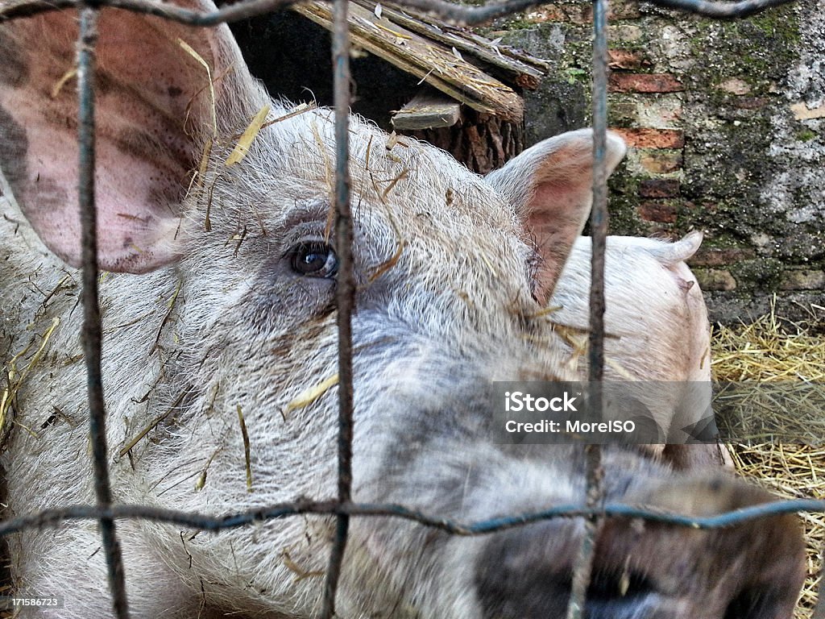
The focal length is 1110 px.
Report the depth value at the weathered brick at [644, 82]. The depth is 3.36 metres.
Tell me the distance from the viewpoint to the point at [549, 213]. About 2.16 metres.
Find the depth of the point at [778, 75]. I'd estimate 3.28 metres.
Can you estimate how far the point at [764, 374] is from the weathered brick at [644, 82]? Somewhere around 0.96 metres.
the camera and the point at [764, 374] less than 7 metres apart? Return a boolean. true
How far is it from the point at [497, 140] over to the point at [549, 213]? That's roughly 0.61 metres.
